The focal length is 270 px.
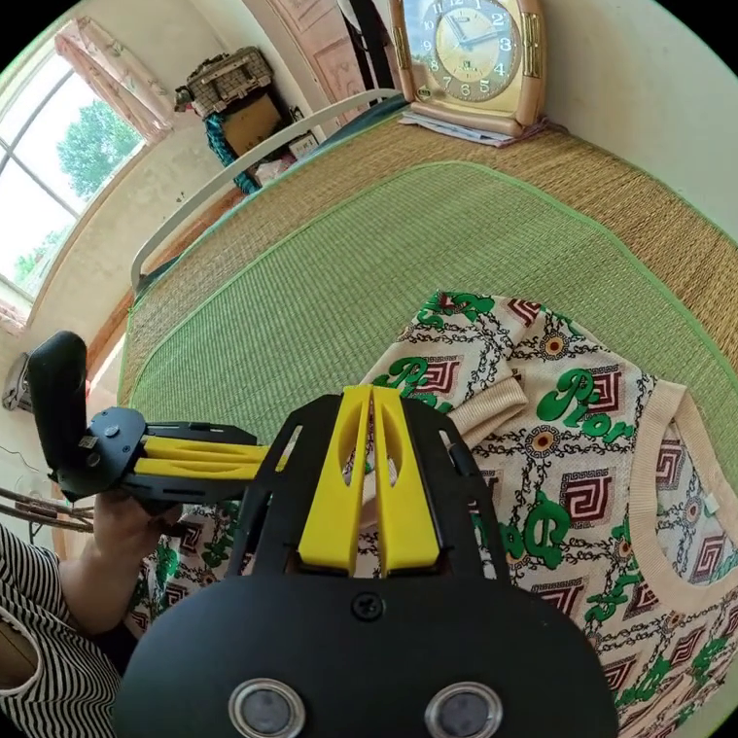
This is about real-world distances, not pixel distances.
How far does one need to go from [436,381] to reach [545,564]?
17.5 centimetres

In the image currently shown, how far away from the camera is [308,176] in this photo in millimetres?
524

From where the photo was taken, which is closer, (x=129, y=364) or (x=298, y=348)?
(x=298, y=348)

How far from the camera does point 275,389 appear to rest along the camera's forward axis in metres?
0.298

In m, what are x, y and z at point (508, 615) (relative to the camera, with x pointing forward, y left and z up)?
(0.036, -0.028, -0.049)

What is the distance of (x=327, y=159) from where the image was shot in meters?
0.541

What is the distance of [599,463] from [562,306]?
0.147 metres

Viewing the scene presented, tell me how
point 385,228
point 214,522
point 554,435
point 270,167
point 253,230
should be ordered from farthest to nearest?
1. point 270,167
2. point 253,230
3. point 385,228
4. point 214,522
5. point 554,435

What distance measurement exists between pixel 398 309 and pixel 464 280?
0.253 feet

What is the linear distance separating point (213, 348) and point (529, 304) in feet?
1.353

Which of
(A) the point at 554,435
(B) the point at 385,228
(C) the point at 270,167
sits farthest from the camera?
(C) the point at 270,167

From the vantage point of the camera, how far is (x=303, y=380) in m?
0.289

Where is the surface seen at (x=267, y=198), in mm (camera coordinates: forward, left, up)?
(542, 229, 394)

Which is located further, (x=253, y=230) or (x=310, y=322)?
(x=253, y=230)

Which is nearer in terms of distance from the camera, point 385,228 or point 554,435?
point 554,435

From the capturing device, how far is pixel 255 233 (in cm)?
48.3

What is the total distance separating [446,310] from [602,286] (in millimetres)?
173

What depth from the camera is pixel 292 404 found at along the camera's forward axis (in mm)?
281

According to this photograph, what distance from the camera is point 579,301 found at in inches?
8.64

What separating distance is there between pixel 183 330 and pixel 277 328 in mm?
247

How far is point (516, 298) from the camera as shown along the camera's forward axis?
0.244 meters

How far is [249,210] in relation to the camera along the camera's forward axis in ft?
1.804

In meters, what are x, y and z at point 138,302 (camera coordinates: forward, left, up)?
(0.628, 0.675, 0.211)
